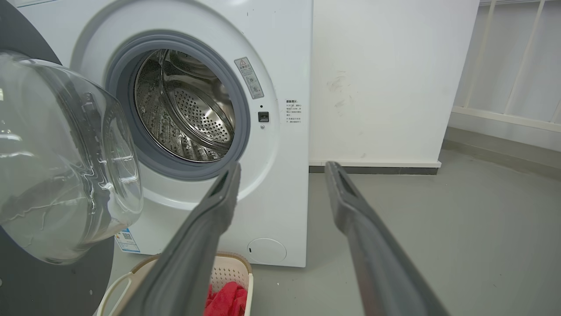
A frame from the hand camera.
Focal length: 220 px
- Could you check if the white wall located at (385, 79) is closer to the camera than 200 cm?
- Yes
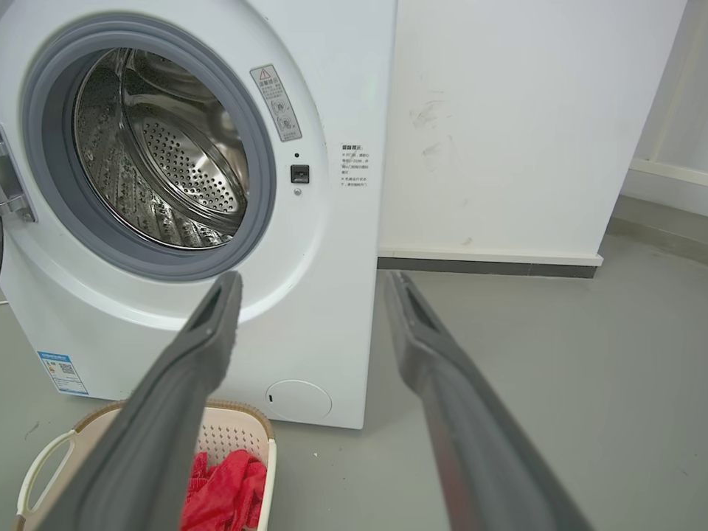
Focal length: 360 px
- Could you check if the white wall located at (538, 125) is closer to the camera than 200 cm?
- Yes
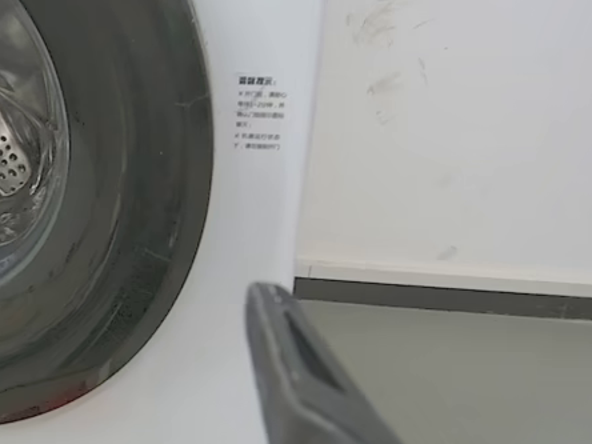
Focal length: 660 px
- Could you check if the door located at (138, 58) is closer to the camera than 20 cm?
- No
